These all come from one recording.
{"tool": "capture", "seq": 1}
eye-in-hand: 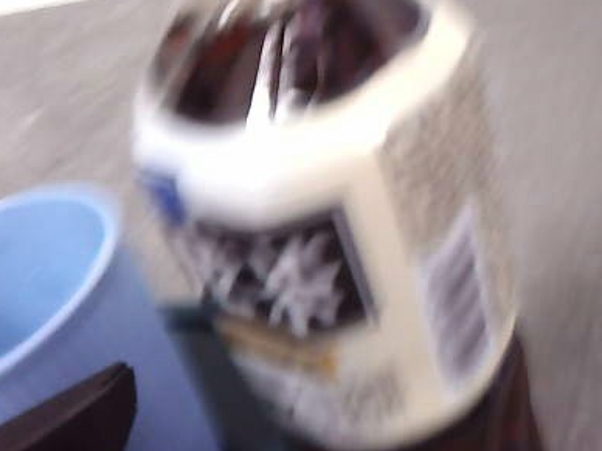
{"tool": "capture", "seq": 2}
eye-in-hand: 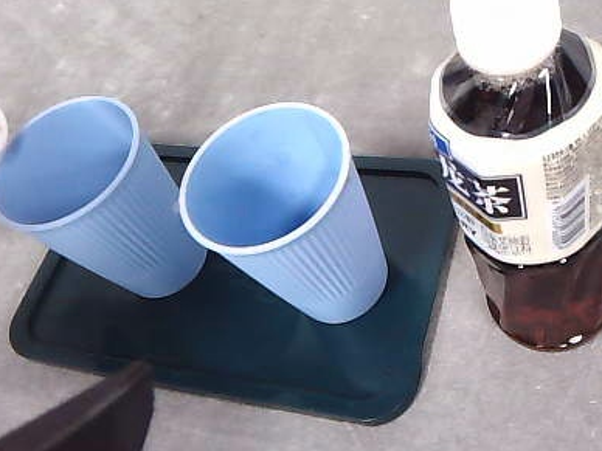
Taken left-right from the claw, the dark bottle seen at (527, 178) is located 4.3 cm to the right.
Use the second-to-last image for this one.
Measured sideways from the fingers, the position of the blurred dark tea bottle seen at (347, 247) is 0.8 cm to the left.
